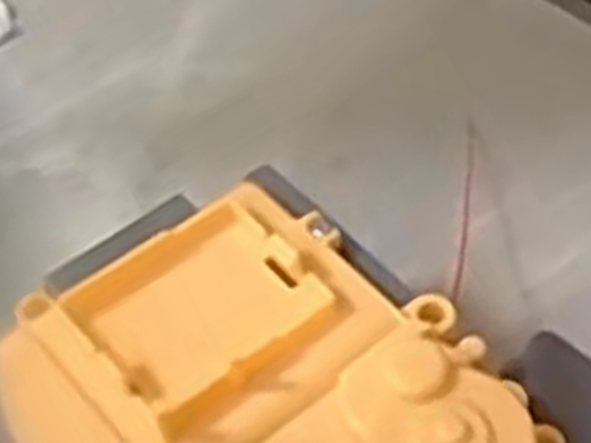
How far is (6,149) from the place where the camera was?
33.0cm

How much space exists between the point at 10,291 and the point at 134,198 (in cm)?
4.1

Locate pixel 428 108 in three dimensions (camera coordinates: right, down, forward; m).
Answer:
(0.037, -0.032, 0.337)

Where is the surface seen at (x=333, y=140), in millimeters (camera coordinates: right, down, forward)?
(11, -22, 329)

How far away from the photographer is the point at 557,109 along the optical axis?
1.091 ft

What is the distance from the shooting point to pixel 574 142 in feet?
1.06

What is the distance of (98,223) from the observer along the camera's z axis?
0.32 meters

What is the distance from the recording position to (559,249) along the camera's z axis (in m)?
0.30

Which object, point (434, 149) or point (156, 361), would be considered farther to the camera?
point (434, 149)

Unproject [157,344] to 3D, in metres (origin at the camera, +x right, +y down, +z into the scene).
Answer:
(-0.025, 0.022, 0.222)

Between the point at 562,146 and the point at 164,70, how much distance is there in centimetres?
11.6

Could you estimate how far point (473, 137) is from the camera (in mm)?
327

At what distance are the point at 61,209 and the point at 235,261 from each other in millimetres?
100

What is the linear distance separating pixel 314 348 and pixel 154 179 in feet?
0.39

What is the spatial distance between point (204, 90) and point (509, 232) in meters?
0.10

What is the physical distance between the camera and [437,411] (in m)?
0.20

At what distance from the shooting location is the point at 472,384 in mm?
205

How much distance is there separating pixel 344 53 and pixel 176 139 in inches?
2.23

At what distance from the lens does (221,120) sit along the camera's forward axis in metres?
0.34
